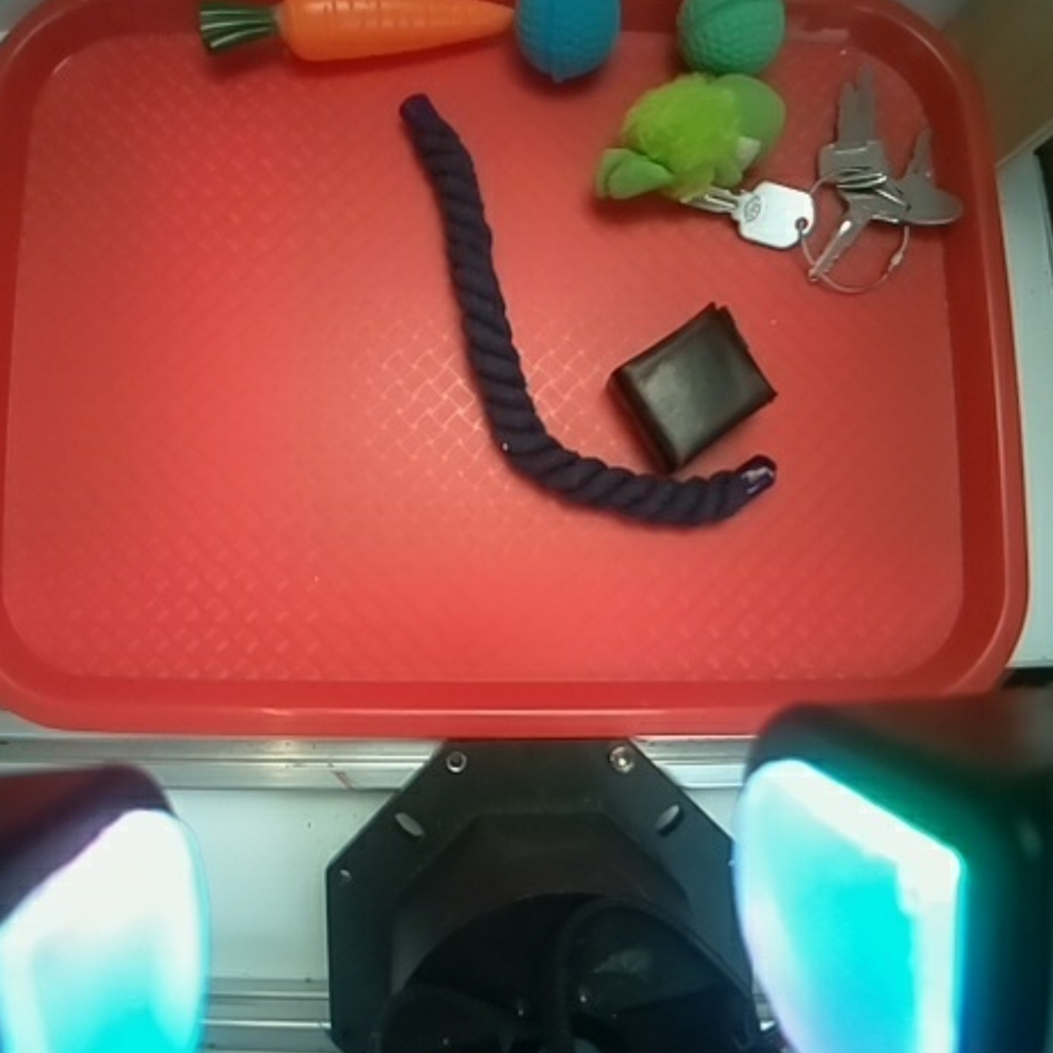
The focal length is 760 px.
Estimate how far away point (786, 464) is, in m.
0.293
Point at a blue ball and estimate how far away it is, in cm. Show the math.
Pixel: (563, 28)
Opposite edges: (519, 36), (617, 36)
Span in pixels = 617 − 519 = 98 px
Actual span ≈ 3.8 cm
Depth = focal length × actual span ÷ span in pixels = 760 × 3.8 ÷ 98 = 29.5 cm
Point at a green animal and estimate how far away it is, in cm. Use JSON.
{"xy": [693, 133], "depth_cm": 26.3}
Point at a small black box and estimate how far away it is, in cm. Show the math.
Pixel: (693, 387)
Opposite edges: (639, 425), (749, 350)
Span in pixels = √((749 − 639)² + (425 − 350)²) = 133 px
Actual span ≈ 4.9 cm
Depth = focal length × actual span ÷ span in pixels = 760 × 4.9 ÷ 133 = 28.0 cm
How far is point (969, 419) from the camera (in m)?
0.291
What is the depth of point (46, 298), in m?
0.292
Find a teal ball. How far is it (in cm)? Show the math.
Pixel: (729, 26)
Opposite edges: (679, 33), (784, 33)
Span in pixels = 784 − 679 = 105 px
Actual span ≈ 4.0 cm
Depth = focal length × actual span ÷ span in pixels = 760 × 4.0 ÷ 105 = 29.0 cm
